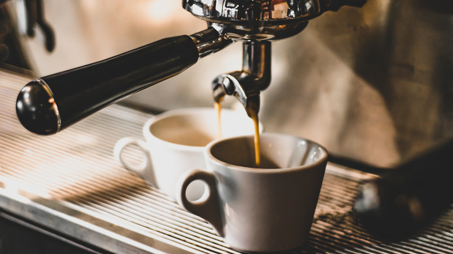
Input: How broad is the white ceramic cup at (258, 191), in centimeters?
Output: That'd be about 7 centimeters.
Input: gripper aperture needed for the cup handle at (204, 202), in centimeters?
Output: Somewhere near 2 centimeters.
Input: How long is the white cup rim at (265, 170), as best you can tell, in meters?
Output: It measures roughly 0.07 meters.
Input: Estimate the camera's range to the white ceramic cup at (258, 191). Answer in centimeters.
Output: It's roughly 40 centimeters from the lens.
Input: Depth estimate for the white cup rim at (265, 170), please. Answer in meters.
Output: That's 0.39 meters.
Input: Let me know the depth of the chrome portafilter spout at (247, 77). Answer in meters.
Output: Maybe 0.44 meters.
